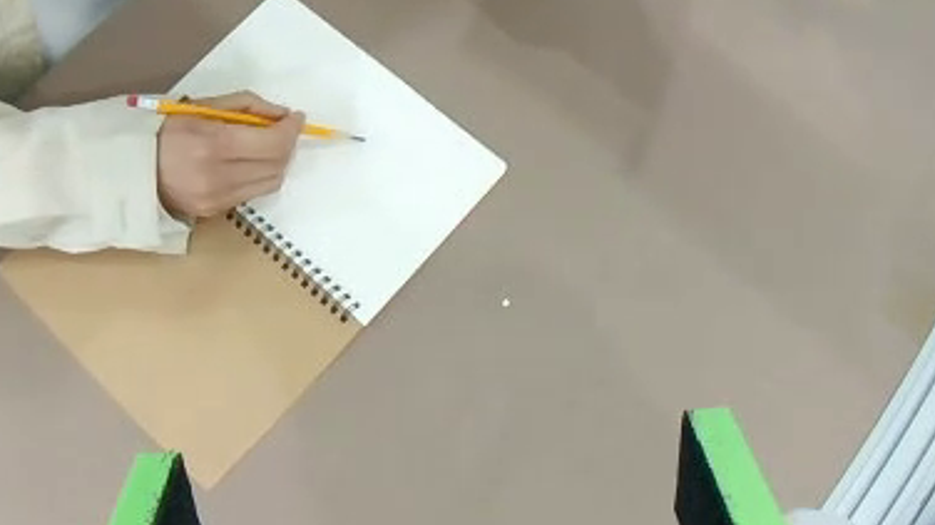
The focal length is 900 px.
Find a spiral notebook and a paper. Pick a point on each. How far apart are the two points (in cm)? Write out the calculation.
Spiral notebook: at (202, 342), depth ≈ 55.4 cm
Paper: at (364, 212), depth ≈ 57.7 cm
Offset in the image plane ≈ 13.0 cm
Depth offset = 57.7 - 55.4 = 2.3 cm
Total distance = sqrt(offset in the image plane^2 + depth offset^2) = sqrt(13.0^2 + 2.3^2) = 13.2 cm
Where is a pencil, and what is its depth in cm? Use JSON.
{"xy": [160, 105], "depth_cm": 54.1}
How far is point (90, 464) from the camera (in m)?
0.532
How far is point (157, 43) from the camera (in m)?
0.624
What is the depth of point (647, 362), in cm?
54.0
